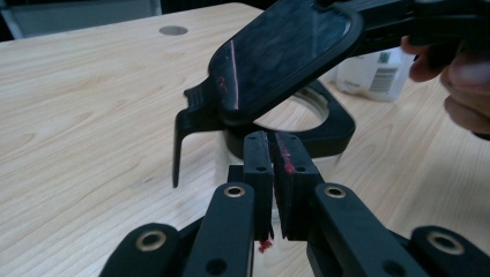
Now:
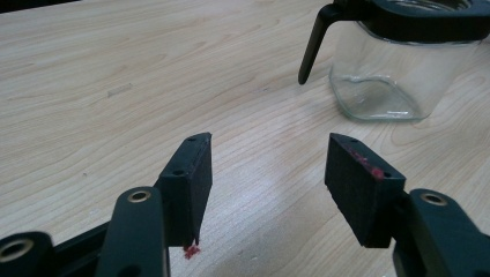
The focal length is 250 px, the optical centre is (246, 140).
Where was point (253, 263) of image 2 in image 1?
out of view
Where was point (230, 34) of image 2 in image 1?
[125, 99]
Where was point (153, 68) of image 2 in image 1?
[10, 157]
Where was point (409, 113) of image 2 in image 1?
hidden
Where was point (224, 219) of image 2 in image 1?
out of view
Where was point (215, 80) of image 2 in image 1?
[89, 171]
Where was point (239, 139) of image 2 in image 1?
[98, 265]
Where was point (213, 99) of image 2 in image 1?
[79, 203]
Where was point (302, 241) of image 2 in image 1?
out of view
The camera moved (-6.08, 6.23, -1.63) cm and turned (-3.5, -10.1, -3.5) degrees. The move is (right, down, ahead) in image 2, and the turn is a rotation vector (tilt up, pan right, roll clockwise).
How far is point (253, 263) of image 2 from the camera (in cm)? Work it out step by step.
In image 1: out of view, so can't triangulate
Depth ≈ 12.4 cm
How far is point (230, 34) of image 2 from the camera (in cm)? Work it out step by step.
In image 1: (125, 99)
Lens distortion: small
With the camera's turn undone = (125, 99) rotated by (3.5, 10.1, 3.5) degrees = (177, 81)
Shift in x = 177 - 230 = -53 px
Pixels from centre = 177 - 246 = -69 px
Depth = (focal length × move right - pixels from centre × move ahead) / shift = (250 × (-6.08) - (-69) × (-1.63)) / (-53) = (-1520 - 112.47) / (-53) = -1632.47 / (-53) = 30.8 cm
